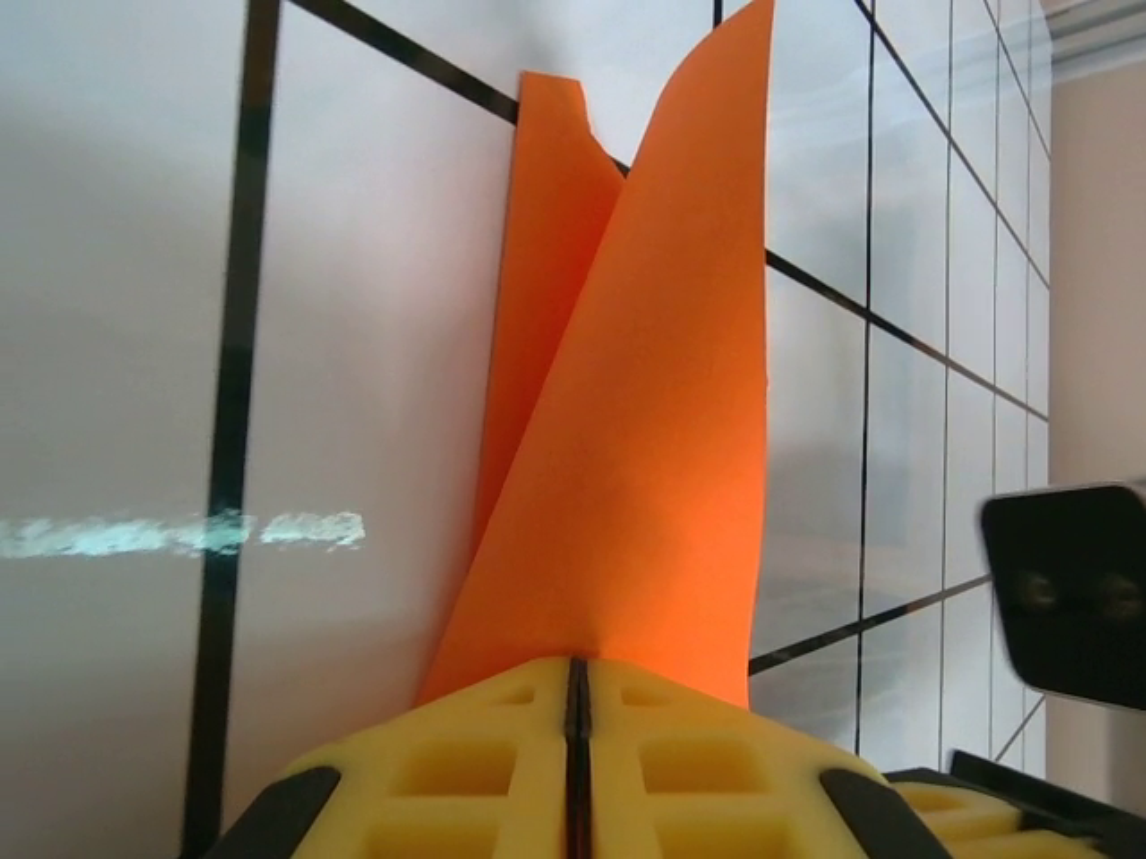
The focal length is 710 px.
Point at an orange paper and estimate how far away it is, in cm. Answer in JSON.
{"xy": [618, 519], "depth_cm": 9.6}
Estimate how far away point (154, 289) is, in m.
0.07
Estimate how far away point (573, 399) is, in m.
0.10
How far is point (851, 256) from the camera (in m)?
0.22
